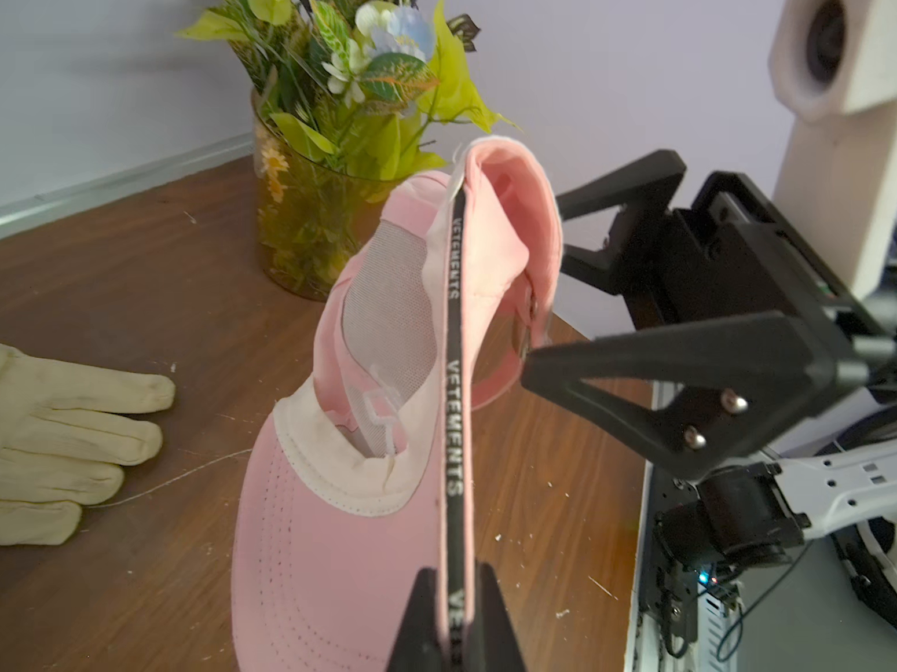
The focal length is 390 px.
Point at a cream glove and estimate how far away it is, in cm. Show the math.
Location: (3, 441)
Edge pixels: (5, 544), (30, 356)
Apparent size = sqrt((30 - 5)^2 + (544 - 356)^2) = 190 px
Real size ≈ 13.3 cm
Depth = focal length * real size / apparent size = 390 * 13.3 / 190 = 27.3 cm
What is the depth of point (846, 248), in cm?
12.4
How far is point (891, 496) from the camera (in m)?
0.338
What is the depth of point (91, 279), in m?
0.376
